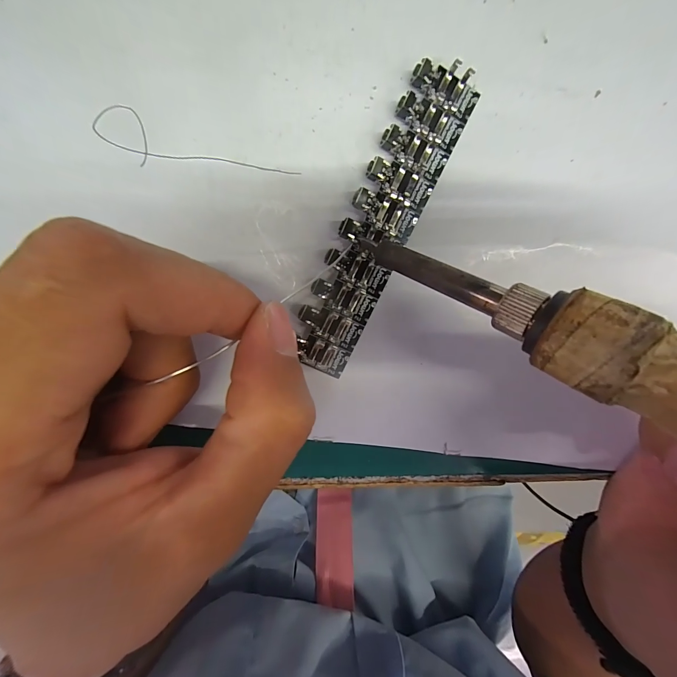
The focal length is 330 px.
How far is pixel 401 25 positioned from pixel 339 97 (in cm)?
3.1

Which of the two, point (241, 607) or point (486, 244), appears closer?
point (486, 244)

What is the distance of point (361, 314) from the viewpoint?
12.2 cm

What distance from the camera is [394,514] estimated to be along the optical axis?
30.3 centimetres

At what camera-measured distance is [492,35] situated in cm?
11.2

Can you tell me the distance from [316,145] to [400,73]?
0.122 feet

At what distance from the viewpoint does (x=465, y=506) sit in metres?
0.323

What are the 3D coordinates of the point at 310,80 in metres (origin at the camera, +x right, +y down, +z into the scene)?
(-0.009, -0.088, 0.112)

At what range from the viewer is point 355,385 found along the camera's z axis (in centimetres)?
12.7

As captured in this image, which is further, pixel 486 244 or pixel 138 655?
pixel 138 655

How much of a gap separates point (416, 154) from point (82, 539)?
0.451 feet

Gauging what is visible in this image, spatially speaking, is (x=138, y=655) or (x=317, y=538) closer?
(x=138, y=655)

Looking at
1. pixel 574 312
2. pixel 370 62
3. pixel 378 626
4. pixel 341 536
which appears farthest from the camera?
pixel 341 536

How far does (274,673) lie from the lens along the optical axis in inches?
6.99

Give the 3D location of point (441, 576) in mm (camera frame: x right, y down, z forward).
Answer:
(96, 223, 308)

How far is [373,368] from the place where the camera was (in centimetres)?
12.6

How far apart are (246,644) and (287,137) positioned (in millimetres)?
263

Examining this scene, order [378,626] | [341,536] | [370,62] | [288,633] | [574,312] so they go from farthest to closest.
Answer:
1. [341,536]
2. [378,626]
3. [288,633]
4. [370,62]
5. [574,312]

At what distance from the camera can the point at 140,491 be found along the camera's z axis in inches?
2.91

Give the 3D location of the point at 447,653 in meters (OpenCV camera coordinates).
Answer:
(0.080, 0.231, 0.242)

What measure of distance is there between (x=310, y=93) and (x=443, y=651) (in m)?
0.351

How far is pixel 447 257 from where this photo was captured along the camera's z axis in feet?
0.398

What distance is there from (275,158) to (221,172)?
0.019 m
